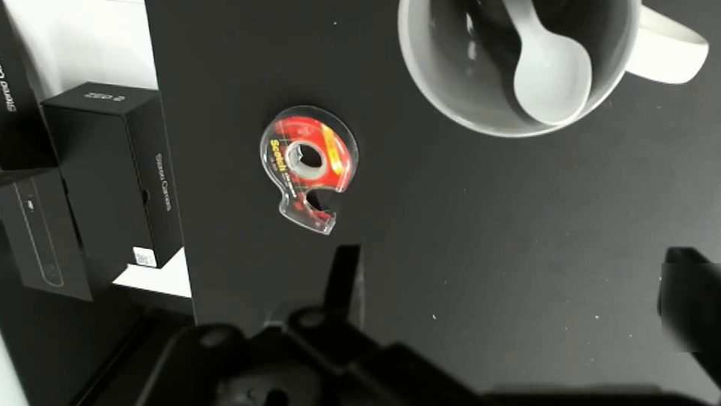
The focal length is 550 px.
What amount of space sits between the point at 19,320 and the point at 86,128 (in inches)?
17.09

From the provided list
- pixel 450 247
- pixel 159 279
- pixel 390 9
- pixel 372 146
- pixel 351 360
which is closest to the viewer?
pixel 351 360

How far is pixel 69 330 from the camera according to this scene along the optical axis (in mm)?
994

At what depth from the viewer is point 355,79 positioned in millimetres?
358

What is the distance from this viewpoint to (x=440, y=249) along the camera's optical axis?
1.345ft

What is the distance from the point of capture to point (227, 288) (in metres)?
0.493

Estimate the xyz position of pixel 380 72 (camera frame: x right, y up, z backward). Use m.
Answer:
(0.013, 0.082, -0.350)

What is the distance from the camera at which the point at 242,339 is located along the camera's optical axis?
0.367 feet

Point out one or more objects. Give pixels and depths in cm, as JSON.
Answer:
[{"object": "white spoon", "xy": [552, 82], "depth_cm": 20.1}, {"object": "red tape dispenser", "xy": [310, 157], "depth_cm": 39.5}]

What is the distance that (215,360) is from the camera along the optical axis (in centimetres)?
10.4

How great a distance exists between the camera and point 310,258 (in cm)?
44.8

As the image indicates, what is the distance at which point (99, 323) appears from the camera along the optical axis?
1.062m

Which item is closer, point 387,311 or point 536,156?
point 536,156

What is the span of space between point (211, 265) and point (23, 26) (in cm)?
39.4

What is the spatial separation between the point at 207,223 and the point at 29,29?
380 millimetres

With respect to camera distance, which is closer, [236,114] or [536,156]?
[536,156]

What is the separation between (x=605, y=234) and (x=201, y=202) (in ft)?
0.995

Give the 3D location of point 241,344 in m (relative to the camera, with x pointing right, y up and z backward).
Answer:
(-0.023, -0.027, -0.110)
